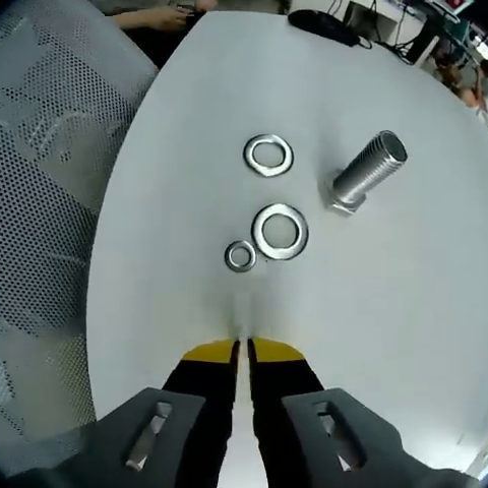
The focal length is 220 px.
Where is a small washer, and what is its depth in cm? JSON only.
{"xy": [239, 255], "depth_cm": 13.2}
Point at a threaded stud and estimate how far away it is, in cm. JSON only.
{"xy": [366, 175], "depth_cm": 9.3}
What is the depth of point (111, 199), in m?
0.141
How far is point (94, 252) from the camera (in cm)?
13.5
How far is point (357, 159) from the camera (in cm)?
9.6
